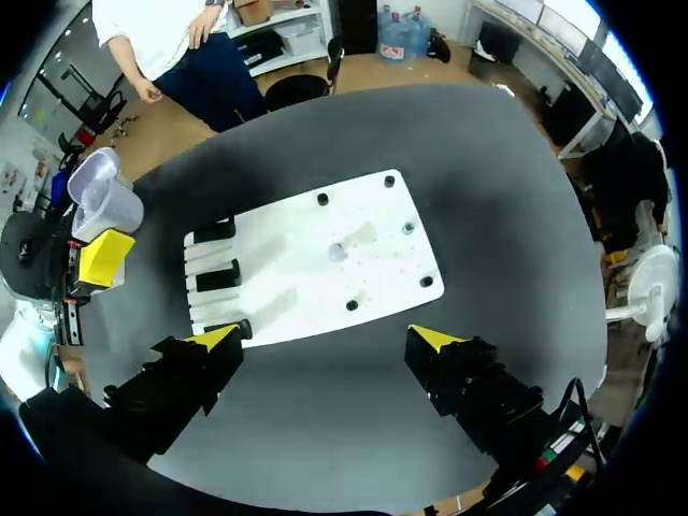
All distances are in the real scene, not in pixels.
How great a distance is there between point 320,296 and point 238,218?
141mm

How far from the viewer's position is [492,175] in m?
0.26

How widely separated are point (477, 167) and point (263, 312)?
1.115 ft

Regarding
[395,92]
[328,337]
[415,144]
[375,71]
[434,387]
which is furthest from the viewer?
[375,71]

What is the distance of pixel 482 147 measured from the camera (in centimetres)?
26.9

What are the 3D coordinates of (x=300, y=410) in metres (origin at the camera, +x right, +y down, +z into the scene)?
(-0.035, 0.179, 0.209)

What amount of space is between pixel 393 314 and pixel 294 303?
0.348ft

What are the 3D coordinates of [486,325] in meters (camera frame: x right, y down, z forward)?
(0.180, 0.087, 0.210)

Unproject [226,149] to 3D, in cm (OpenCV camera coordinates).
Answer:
(-17.0, -16.3, 31.4)

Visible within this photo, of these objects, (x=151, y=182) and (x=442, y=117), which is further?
(x=151, y=182)

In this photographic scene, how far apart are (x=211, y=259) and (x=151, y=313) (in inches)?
5.93

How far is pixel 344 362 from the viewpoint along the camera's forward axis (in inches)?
8.65

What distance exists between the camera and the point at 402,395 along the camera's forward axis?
0.20m

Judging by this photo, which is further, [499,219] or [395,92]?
[395,92]

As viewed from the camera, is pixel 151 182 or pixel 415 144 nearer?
pixel 415 144

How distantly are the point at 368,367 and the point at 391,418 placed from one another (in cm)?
7.3

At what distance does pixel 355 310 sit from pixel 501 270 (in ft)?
0.62

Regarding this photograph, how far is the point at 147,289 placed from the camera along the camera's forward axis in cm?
26.8

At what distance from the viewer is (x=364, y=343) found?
0.731 ft

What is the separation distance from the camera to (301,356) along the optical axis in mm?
226

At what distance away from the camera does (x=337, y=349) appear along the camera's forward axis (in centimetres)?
22.4

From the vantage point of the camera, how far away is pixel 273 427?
20.5 centimetres

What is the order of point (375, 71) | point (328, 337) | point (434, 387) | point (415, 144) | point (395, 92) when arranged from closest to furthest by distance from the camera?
point (434, 387) → point (328, 337) → point (415, 144) → point (395, 92) → point (375, 71)
